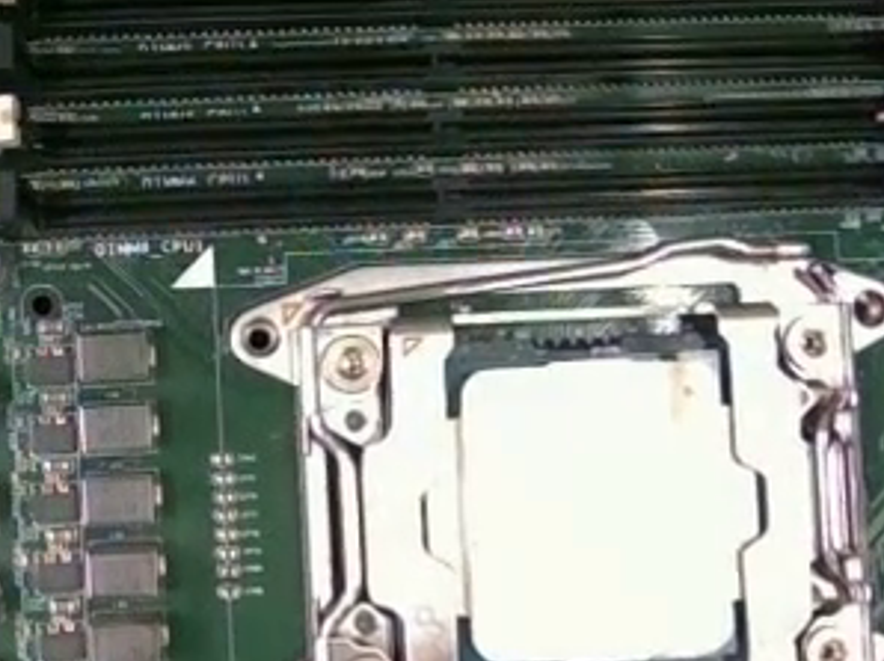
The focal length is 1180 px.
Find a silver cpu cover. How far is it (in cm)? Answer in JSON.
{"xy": [588, 535], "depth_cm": 16.9}
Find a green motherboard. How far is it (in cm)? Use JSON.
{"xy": [200, 137], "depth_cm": 17.6}
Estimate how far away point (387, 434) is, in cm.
17.1
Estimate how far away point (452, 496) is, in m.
0.170
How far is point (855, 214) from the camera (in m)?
0.182
